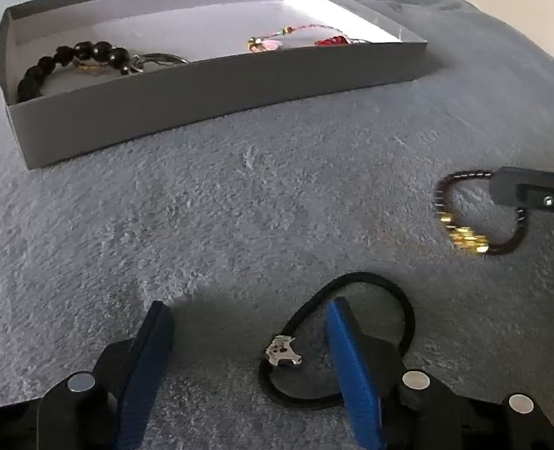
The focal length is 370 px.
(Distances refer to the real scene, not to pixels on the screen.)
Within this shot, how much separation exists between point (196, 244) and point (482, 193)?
6.36 inches

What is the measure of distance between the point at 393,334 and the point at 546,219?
14.9cm

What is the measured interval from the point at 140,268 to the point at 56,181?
6.4cm

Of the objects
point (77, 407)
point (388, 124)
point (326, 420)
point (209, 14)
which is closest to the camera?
point (77, 407)

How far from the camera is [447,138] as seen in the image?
0.742 ft

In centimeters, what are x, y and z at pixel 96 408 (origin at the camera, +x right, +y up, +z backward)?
(-3.9, -4.1, -6.8)

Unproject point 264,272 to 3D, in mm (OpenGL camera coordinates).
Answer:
(-4, -17, -134)

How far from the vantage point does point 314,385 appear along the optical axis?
0.108 metres

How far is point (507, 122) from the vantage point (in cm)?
27.2

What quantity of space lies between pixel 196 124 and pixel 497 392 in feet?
0.606

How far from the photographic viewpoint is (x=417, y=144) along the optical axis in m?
0.214

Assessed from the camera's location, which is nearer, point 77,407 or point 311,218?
point 77,407

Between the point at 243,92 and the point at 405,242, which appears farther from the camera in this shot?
the point at 243,92

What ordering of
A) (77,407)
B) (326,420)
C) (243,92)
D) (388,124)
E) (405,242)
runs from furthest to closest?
(388,124) > (243,92) > (405,242) > (326,420) > (77,407)

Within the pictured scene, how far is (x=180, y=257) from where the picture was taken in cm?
13.2

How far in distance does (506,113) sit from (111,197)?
325mm

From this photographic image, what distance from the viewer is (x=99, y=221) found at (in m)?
0.136

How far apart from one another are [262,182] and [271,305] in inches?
2.40

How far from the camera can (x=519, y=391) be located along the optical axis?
0.113 metres

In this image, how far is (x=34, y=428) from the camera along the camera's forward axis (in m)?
0.060

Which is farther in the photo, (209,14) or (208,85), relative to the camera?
(209,14)

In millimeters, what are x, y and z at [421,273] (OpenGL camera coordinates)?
(60, -20, -145)

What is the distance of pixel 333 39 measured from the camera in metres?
0.261
